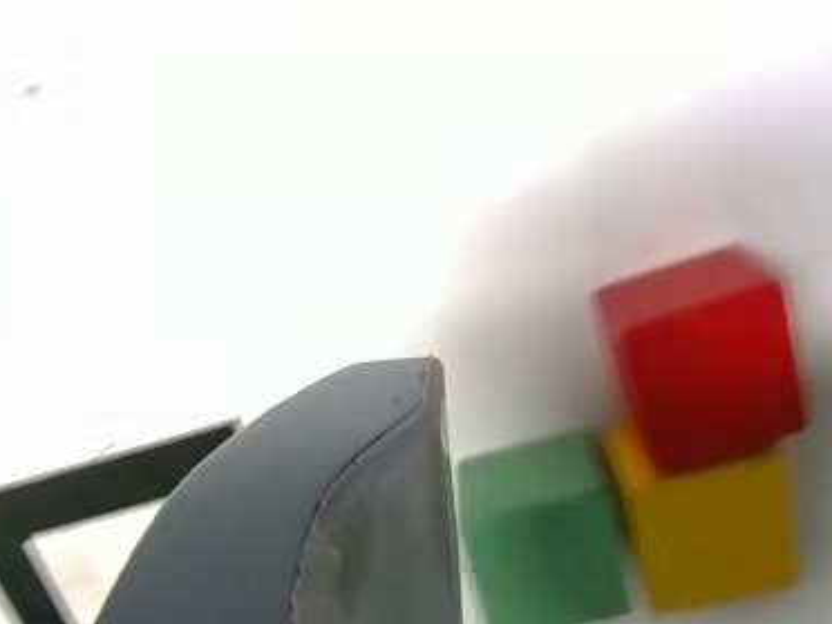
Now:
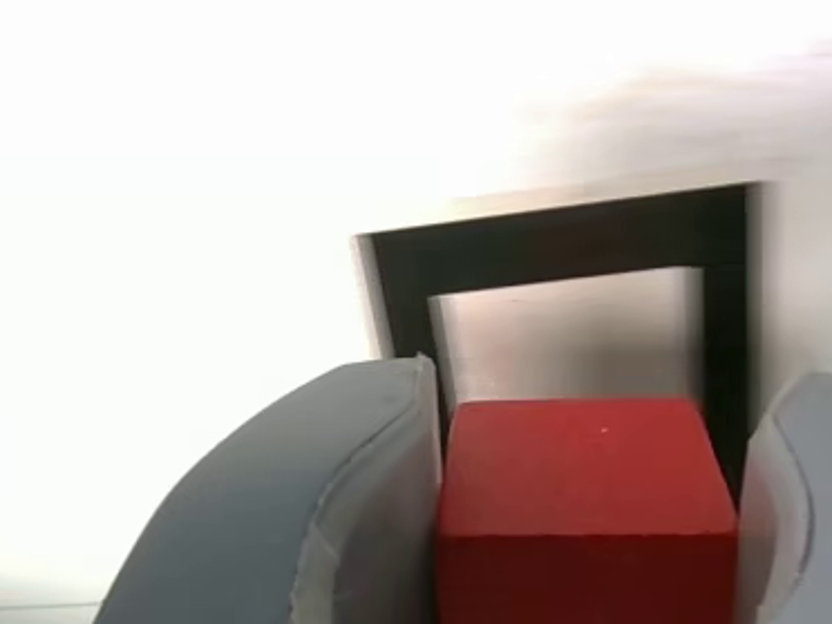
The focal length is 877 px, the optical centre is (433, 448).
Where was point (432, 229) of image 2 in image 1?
[3, 494]
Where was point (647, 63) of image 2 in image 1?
[119, 355]
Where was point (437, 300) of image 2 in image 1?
[30, 543]
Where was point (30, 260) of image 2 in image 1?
out of view
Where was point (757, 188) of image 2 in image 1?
[234, 429]
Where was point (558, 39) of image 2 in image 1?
[47, 348]
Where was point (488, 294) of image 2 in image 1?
[62, 535]
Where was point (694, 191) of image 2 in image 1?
[188, 438]
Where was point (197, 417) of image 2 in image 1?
out of view
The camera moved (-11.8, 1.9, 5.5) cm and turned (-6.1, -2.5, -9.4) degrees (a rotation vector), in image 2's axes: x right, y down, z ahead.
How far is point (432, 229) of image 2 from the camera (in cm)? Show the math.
Match in image 1: (3, 494)
Lens distortion: small
With the camera's turn undone = (3, 494) rotated by (6.1, 2.5, 9.4) degrees = (54, 334)
Shift in x = 54 − 432 = -378 px
Pixels from centre = 54 − 433 = -379 px
Depth = (focal length × move right − pixels from centre × move ahead) ÷ shift = (877 × (-11.8) − (-379) × 5.5) ÷ (-378) = (-10348.6 − (-2084.5)) ÷ (-378) = -8264.1 ÷ (-378) = 21.9 cm
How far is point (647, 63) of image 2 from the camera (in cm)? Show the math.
Match in image 1: (119, 355)
Lens distortion: small
With the camera's turn undone = (119, 355) rotated by (6.1, 2.5, 9.4) degrees = (183, 214)
Shift in x = 183 − 647 = -464 px
Pixels from centre = 183 − 433 = -250 px
Depth = (focal length × move right − pixels from centre × move ahead) ÷ shift = (877 × (-11.8) − (-250) × 5.5) ÷ (-464) = (-10348.6 − (-1375)) ÷ (-464) = -8973.6 ÷ (-464) = 19.3 cm
